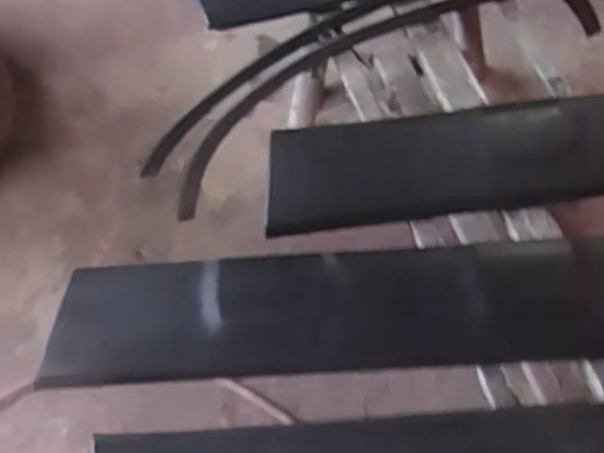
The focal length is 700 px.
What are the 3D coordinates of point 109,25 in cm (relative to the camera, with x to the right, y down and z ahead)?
(-41.5, -43.7, 153.9)

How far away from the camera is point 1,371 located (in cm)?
119.4

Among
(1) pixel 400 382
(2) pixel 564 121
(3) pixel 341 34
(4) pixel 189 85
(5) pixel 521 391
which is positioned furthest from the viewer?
(4) pixel 189 85

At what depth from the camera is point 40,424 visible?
3.687ft

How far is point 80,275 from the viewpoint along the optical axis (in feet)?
2.57

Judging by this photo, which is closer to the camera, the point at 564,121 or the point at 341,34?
the point at 564,121

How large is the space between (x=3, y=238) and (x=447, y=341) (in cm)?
86.2

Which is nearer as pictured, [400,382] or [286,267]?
[286,267]

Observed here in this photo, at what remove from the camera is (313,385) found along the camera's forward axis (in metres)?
1.08

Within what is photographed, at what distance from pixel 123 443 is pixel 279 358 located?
170 millimetres

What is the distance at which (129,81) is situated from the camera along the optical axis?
143.2cm

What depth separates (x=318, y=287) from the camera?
2.493 ft

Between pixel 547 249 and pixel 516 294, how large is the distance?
6.5 cm

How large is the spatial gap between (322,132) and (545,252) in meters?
0.29

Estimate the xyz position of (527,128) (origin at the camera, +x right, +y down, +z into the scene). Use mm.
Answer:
(272, -118, 819)

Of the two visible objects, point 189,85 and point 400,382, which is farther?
point 189,85

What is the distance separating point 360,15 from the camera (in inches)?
35.67

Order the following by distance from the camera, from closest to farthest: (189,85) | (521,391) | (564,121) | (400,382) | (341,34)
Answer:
(521,391)
(564,121)
(341,34)
(400,382)
(189,85)

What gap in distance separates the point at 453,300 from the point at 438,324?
31 mm

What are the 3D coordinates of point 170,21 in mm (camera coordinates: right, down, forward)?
(-275, -432, 1483)

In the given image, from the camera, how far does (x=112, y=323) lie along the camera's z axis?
2.519 feet

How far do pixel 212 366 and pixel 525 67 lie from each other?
0.82 meters

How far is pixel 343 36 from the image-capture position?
2.956ft
